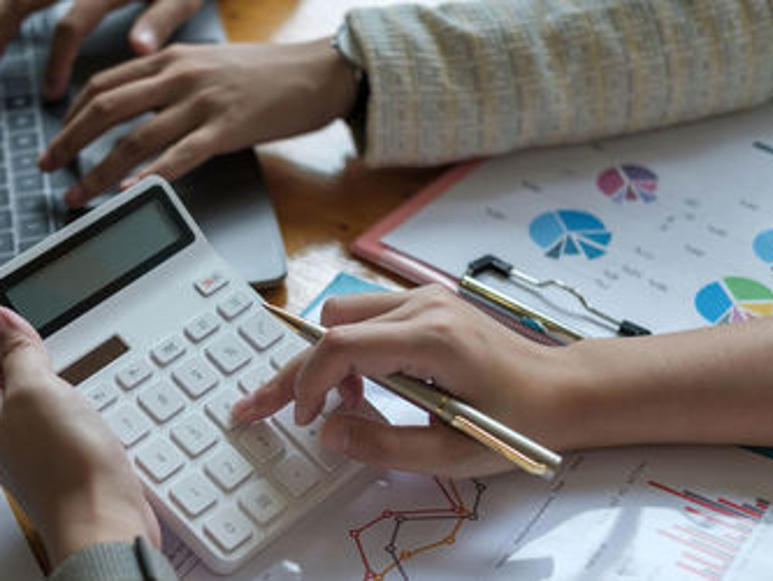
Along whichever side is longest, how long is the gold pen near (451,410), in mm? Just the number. 128
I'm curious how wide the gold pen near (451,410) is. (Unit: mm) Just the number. 9
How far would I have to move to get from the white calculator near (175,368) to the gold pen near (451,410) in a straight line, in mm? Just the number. 114
